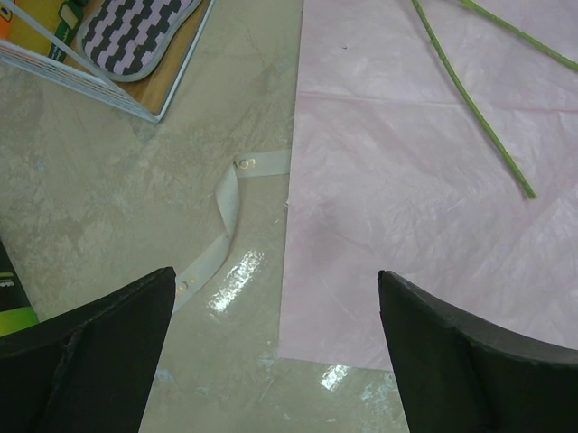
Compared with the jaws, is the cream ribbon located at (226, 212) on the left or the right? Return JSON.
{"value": "left"}
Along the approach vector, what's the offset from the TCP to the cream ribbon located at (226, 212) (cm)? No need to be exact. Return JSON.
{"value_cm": 15}
